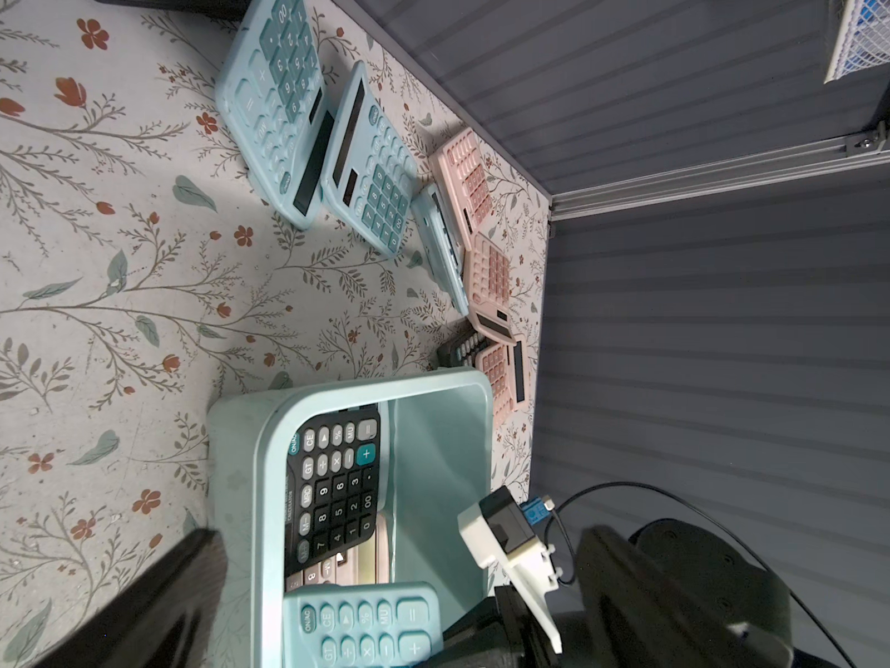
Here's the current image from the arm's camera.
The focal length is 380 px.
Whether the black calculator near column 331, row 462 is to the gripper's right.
no
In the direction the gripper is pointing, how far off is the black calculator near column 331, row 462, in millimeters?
176
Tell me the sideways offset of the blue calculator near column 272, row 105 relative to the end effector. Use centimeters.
left by 9
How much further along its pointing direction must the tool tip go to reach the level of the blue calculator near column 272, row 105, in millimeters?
237
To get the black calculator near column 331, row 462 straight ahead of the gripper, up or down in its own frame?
down
